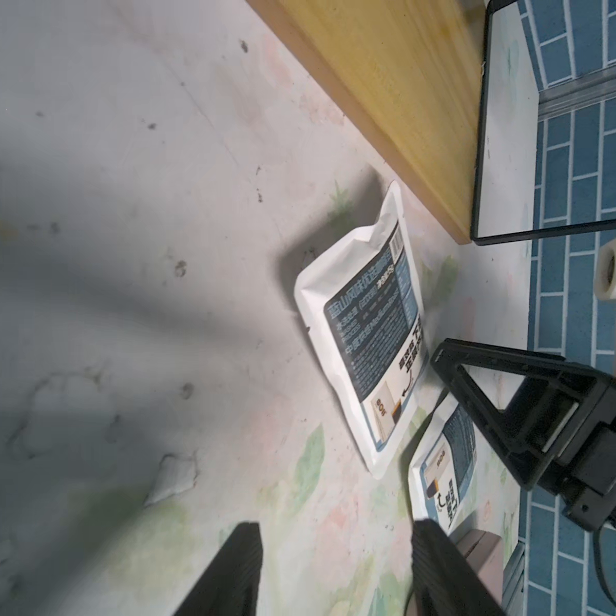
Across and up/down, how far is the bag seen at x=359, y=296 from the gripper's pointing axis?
Move 1.0 cm right and 3.0 cm up.
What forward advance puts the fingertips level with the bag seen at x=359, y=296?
About 8.2 cm, forward only.
